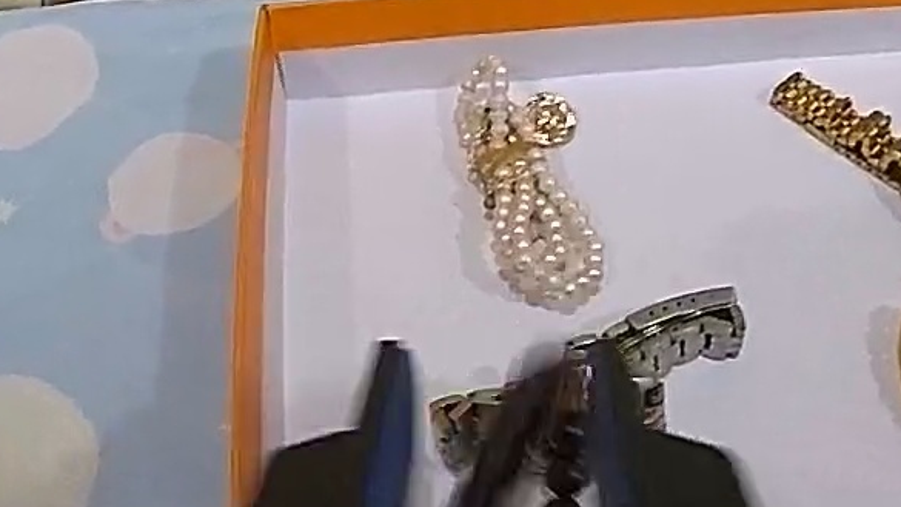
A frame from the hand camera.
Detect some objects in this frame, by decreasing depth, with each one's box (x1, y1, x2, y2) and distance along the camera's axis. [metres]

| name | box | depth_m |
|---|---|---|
| pearl bracelet | [456, 57, 604, 310] | 0.204 |
| silver wristwatch | [428, 287, 745, 475] | 0.184 |

